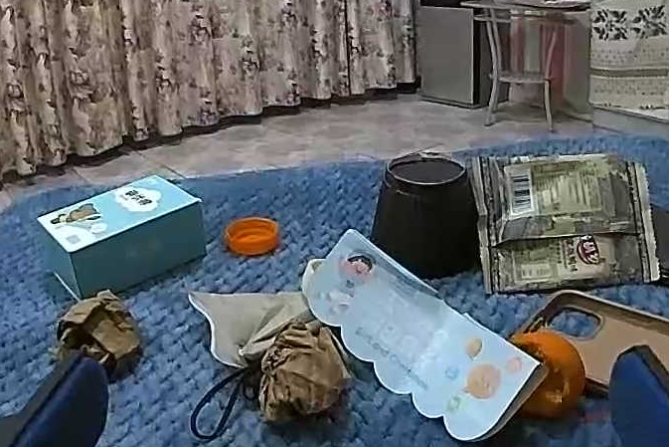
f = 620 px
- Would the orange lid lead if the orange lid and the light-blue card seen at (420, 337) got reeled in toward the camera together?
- no
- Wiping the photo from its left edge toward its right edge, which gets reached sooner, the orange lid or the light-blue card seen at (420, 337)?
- the orange lid
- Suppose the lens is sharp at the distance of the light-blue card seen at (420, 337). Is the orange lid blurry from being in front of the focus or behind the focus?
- behind the focus
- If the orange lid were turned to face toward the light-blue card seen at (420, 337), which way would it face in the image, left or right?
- right
